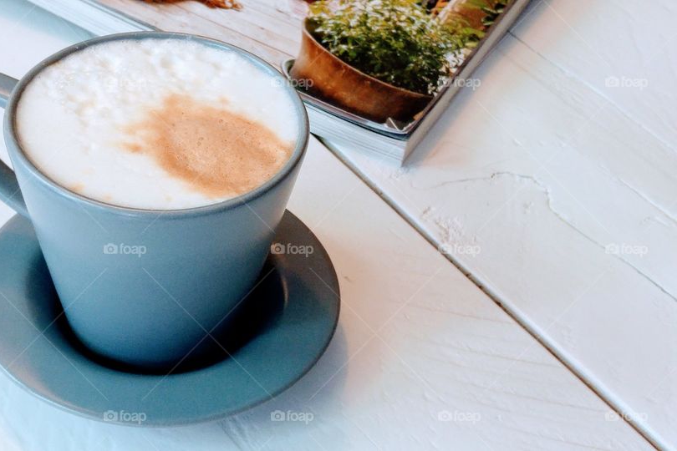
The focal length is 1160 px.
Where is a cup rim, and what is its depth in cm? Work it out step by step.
Position in the image: (142, 211)
Opposite edges: (4, 121), (307, 136)
Span in the image = √((307 - 4)² + (136 - 121)²) = 303 px
Actual span ≈ 9.9 cm
Distance = focal length × actual span / span in the image = 1160 × 9.9 / 303 = 37.9 cm
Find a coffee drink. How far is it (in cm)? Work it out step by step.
Position in the image: (158, 124)
Opposite edges: (15, 119), (298, 127)
Span in the image = √((298 - 15)² + (127 - 119)²) = 283 px
Actual span ≈ 9.6 cm
Distance = focal length × actual span / span in the image = 1160 × 9.6 / 283 = 39.3 cm
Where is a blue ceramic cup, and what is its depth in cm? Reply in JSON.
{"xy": [129, 247], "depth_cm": 37.2}
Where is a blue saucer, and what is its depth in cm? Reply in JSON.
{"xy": [189, 387], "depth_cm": 39.4}
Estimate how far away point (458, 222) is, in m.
0.521
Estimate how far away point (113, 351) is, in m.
0.419
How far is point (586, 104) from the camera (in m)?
0.587
